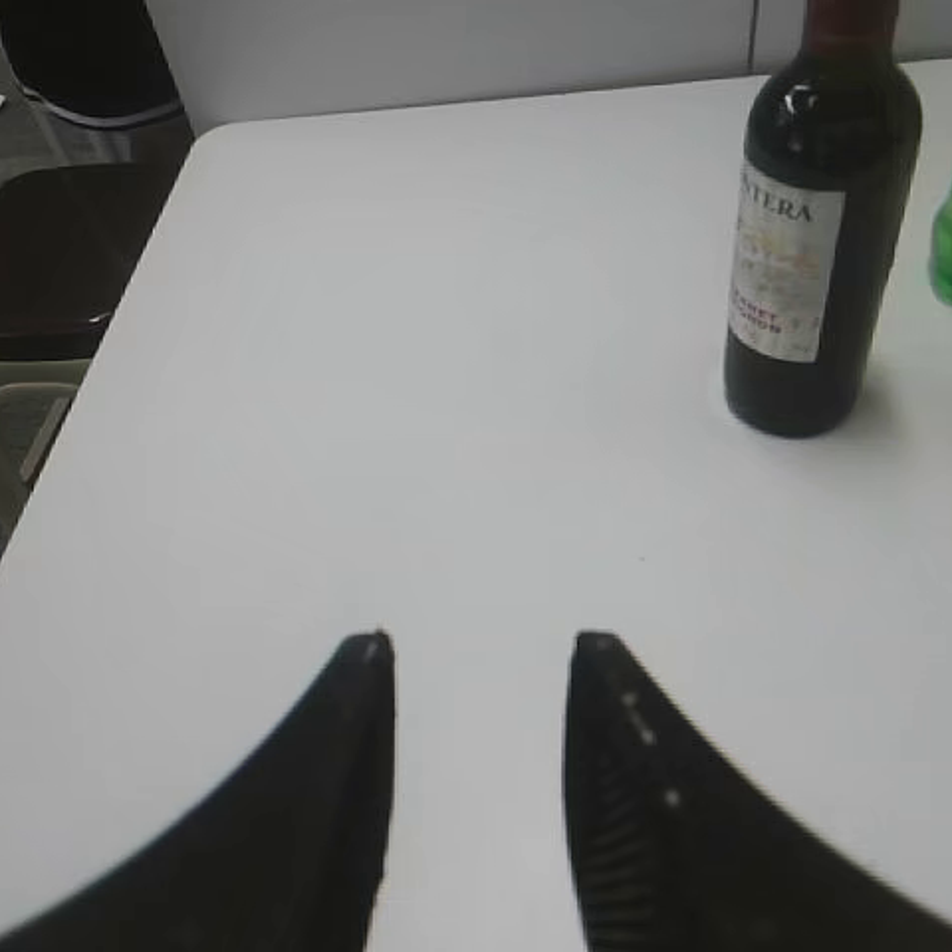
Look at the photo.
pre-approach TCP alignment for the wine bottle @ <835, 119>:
13 centimetres to the right, 6 centimetres up
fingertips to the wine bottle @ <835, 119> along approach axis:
27 centimetres
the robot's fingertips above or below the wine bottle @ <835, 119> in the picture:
below
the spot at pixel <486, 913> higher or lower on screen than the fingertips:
lower
